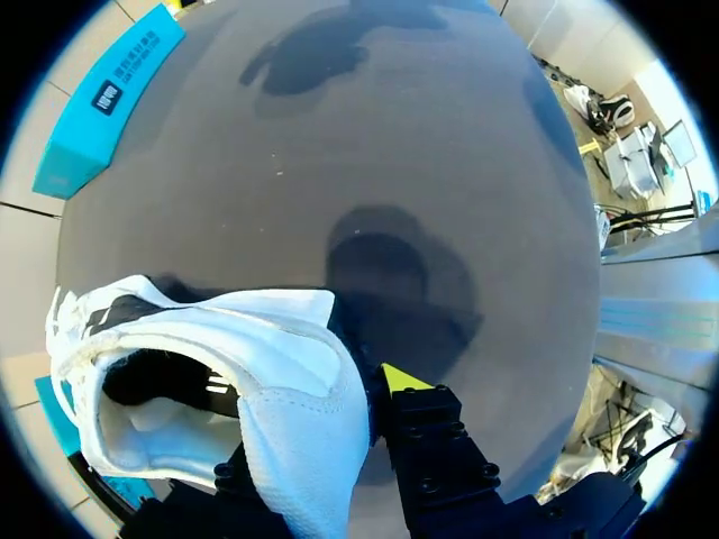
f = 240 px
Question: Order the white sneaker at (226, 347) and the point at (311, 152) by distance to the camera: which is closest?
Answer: The white sneaker at (226, 347)

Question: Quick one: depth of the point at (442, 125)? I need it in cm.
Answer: 15.9 centimetres

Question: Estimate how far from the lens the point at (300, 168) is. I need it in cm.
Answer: 16.3 centimetres

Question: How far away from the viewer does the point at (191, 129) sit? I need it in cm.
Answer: 17.0 centimetres

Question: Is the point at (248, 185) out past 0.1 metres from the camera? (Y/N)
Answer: Y

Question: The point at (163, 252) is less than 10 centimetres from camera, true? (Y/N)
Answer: N

